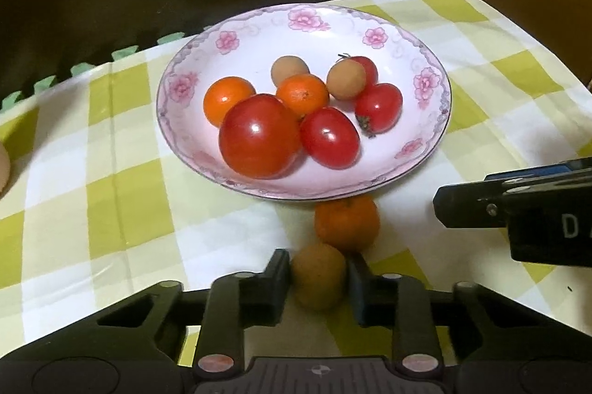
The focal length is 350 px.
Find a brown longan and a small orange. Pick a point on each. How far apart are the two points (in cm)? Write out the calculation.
Brown longan: pixel (319, 276), depth ≈ 13.7 cm
Small orange: pixel (347, 222), depth ≈ 15.6 cm
Difference across the image ≈ 2.3 cm
Depth difference = 15.6 - 13.7 = 1.9 cm
Total distance = √(difference across the image² + depth difference²) = √(2.3² + 1.9²) = 3.0 cm
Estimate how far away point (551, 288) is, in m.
0.156
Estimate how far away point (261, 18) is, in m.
0.243
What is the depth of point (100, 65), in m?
0.249
